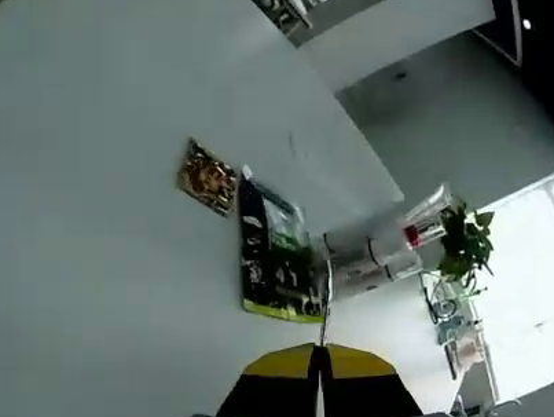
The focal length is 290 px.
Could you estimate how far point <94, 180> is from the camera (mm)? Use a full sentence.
Relative to the camera, point <94, 180> sits at a depth of 166mm.
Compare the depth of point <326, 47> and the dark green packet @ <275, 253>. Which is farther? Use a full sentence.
Depth comparison of point <326, 47> and the dark green packet @ <275, 253>: the farther is point <326, 47>.
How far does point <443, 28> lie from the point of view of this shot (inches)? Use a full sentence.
Point <443, 28> is at a depth of 81.5in.
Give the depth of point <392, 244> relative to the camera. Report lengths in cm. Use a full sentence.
The depth of point <392, 244> is 29.3cm.
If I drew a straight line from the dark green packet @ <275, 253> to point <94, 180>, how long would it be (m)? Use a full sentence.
The distance from the dark green packet @ <275, 253> to point <94, 180> is 0.187m.
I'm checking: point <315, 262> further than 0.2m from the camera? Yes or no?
yes
